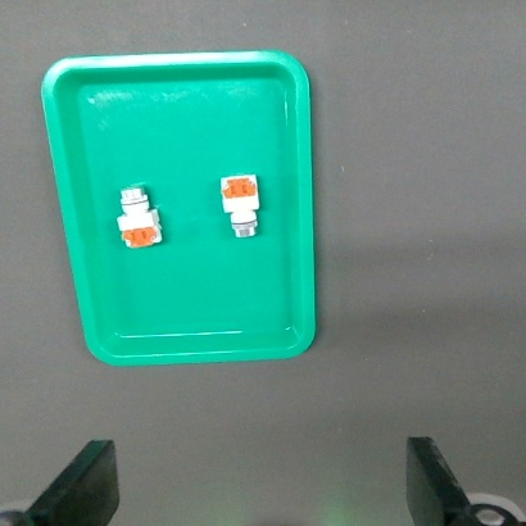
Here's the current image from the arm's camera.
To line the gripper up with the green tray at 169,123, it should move twelve centimetres left and twenty centimetres up.
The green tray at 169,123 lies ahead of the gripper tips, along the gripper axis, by thirty-eight centimetres.
